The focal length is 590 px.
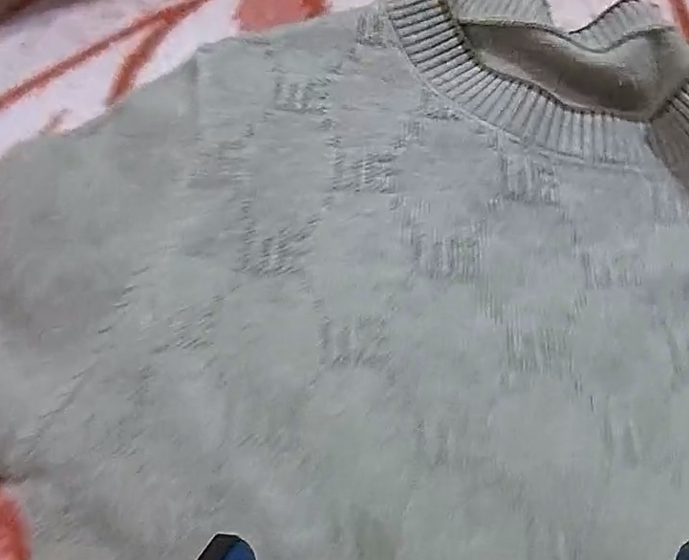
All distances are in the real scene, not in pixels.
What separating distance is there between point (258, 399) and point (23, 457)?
110mm

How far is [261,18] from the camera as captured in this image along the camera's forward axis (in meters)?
0.303

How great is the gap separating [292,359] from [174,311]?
5.4cm

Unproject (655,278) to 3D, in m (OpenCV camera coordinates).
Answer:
(0.119, -0.004, 0.206)

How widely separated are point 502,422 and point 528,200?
0.092 meters

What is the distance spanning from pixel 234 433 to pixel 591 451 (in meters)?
0.124

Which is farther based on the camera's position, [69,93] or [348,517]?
[69,93]

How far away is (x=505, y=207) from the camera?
227mm

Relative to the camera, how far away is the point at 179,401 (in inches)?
8.23

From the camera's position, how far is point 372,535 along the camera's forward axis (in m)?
0.176

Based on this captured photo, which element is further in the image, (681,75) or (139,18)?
(139,18)

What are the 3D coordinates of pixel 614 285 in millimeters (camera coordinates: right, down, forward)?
(102, 0, 207)

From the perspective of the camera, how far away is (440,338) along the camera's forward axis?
206mm

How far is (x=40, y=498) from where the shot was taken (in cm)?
20.4

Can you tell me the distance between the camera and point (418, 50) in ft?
0.837

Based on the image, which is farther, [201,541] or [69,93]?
[69,93]

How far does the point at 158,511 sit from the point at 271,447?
49 mm

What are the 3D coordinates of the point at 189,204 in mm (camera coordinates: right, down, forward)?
(-66, -33, 244)

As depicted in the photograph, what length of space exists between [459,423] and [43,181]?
0.744ft

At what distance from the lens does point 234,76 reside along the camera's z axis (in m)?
0.264

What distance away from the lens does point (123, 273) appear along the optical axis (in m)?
0.236
